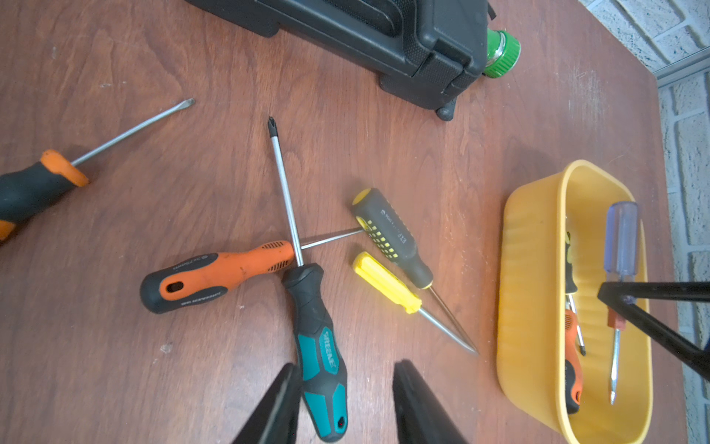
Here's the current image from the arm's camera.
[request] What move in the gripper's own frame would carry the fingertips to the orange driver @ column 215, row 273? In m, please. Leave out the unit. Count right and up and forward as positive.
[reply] [-0.077, 0.003, 0.054]
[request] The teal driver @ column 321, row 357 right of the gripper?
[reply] No
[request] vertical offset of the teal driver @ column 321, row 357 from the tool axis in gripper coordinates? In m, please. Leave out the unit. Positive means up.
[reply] -0.050
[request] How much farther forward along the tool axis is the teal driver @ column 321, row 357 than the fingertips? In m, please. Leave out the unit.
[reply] 0.043
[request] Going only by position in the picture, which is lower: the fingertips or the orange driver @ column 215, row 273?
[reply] The fingertips
